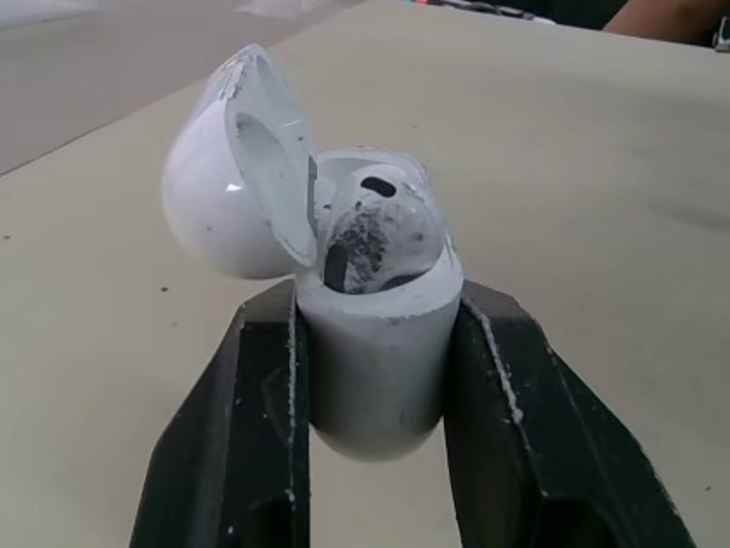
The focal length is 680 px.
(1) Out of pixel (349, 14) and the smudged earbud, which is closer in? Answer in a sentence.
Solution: Weighing pixel (349, 14) against the smudged earbud for camera distance, the nearer is the smudged earbud.
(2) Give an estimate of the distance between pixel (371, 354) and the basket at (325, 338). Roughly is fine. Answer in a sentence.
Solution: I can't spot any basket.
